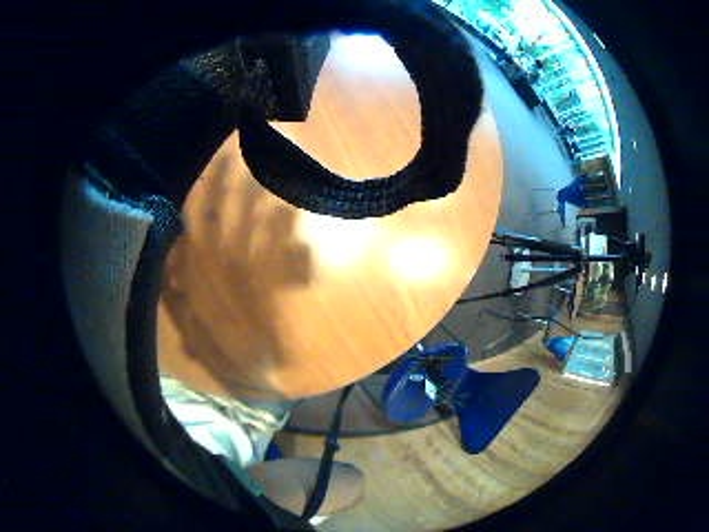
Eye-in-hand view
- How far from the camera would you say the surface at x=311, y=351 is? No need to be exact.
- 0.15 m.
- Check whether the distance from the camera to the surface at x=473, y=233 exceeds 0.09 m. Return a boolean.
- True
- Is the surface at x=291, y=386 set back farther from the camera than the surface at x=492, y=171? Return a boolean.
- False
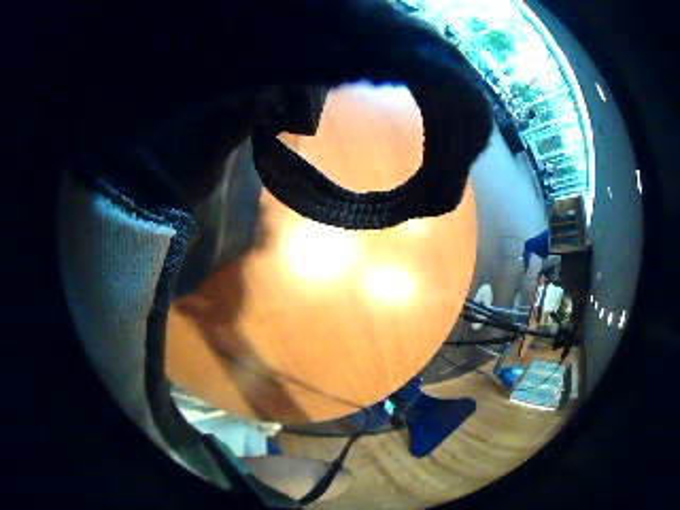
- How far from the camera would you say the surface at x=364, y=347 is? No need to be exact.
- 0.25 m.
- Check whether the distance from the camera to the surface at x=319, y=162 exceeds 0.4 m. Return a boolean.
- False
- Is the surface at x=462, y=228 set back farther from the camera than the surface at x=353, y=251? Return a boolean.
- True
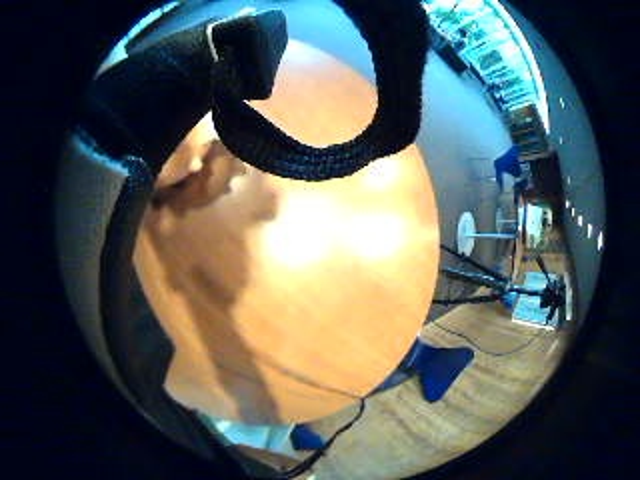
- How far from the camera would you say the surface at x=287, y=277 is? No need to be exact.
- 0.16 m.
- Check whether the distance from the camera to the surface at x=357, y=201 exceeds 0.07 m. Return a boolean.
- True
- Is the surface at x=325, y=363 set back farther from the camera than the surface at x=247, y=241? Return a boolean.
- True
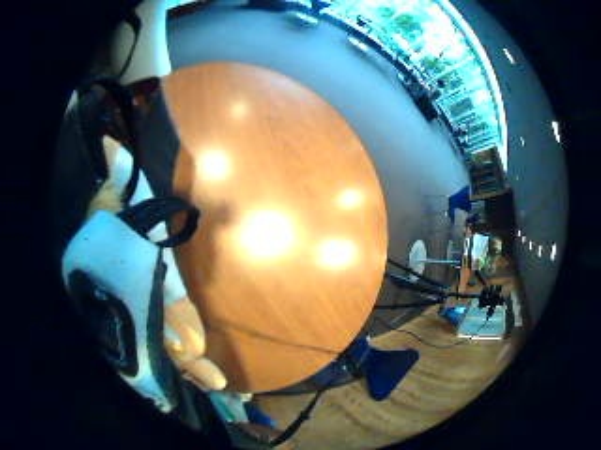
- How far from the camera would you say the surface at x=339, y=212 is? No need to be exact.
- 0.32 m.
- Check whether the distance from the camera to the surface at x=301, y=327 exceeds 0.1 m. Return a boolean.
- True
- Is the surface at x=363, y=179 set back farther from the camera than the surface at x=230, y=289? Return a boolean.
- True
